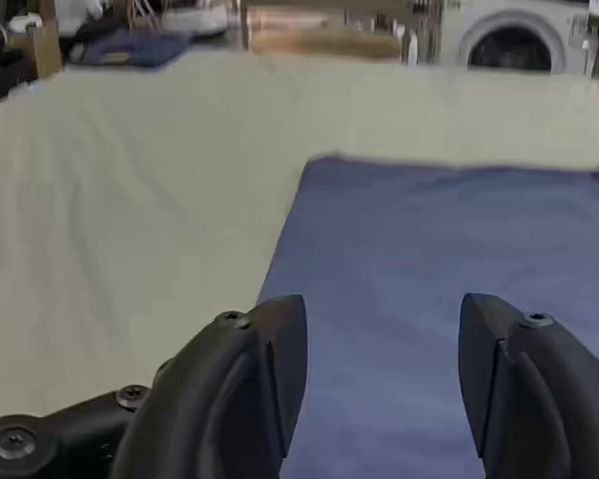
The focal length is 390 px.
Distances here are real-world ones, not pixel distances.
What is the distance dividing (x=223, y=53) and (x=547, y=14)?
1146mm

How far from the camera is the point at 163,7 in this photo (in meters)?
3.39

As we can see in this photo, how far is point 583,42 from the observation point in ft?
3.48

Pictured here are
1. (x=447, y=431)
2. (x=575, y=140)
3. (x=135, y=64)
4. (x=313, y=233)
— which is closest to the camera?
(x=447, y=431)

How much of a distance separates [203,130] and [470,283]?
0.44 m

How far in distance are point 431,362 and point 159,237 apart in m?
0.28

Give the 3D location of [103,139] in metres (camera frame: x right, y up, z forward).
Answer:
(-0.305, 0.132, 0.548)

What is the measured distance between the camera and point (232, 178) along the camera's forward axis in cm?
47.4

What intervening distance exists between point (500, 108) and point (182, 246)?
62.0 centimetres

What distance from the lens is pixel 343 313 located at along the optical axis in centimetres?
31.6

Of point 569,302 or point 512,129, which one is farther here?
point 512,129

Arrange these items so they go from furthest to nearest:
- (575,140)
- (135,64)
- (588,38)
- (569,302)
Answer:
(588,38)
(135,64)
(575,140)
(569,302)

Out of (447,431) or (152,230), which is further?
(152,230)

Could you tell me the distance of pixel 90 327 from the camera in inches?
11.93

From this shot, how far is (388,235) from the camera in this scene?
384 mm

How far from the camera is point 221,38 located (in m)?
3.55

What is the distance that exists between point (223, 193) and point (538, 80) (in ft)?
2.77

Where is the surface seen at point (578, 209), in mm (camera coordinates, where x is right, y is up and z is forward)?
(321, 17, 378)

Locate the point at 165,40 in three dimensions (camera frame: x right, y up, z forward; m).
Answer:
(-0.394, 0.519, 0.954)

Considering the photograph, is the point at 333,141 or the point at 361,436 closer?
the point at 361,436

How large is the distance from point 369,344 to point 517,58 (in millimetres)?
1401

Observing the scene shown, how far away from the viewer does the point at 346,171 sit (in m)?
0.46

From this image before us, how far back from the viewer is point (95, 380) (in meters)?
0.27
